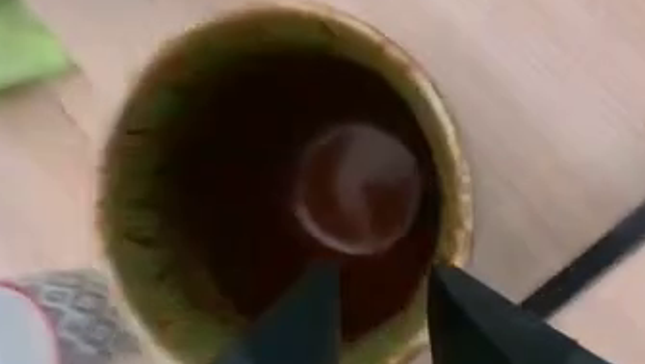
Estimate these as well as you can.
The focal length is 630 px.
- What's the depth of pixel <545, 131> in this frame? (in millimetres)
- Approx. 241 millimetres
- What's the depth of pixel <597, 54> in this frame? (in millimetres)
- Approx. 235 millimetres
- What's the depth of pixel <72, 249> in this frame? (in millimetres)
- Approx. 470 millimetres
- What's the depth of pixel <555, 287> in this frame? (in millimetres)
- Approx. 211 millimetres
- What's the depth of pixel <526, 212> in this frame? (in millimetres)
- Approx. 244 millimetres
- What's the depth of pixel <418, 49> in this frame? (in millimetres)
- Approx. 253 millimetres
